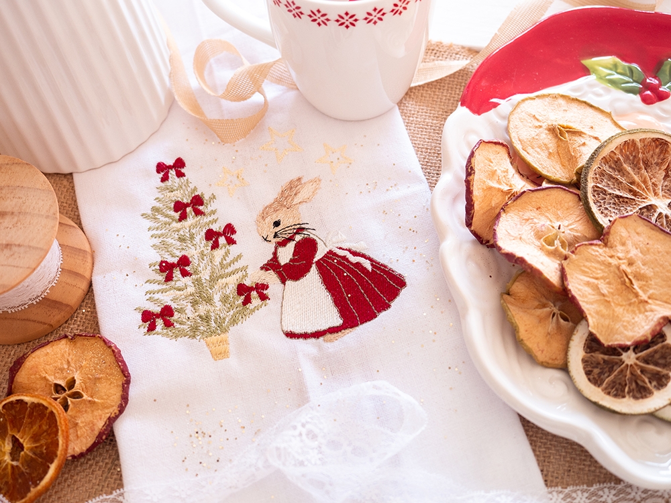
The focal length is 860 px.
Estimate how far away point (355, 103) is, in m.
0.504
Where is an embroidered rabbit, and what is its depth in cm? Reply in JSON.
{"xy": [319, 272], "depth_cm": 47.7}
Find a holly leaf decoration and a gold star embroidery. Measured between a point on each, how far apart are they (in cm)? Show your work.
Holly leaf decoration: at (616, 74), depth ~ 49.6 cm
Gold star embroidery: at (281, 144), depth ~ 52.3 cm
Gap in the image plane ~ 19.9 cm
Depth gap = 52.3 - 49.6 = 2.7 cm
Straight-line distance = sqrt(gap in the image plane**2 + depth gap**2) = sqrt(19.9**2 + 2.7**2) = 20.1 cm
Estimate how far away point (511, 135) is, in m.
0.469
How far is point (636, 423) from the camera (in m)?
0.410
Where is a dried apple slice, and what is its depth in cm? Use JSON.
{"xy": [76, 383], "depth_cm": 44.8}
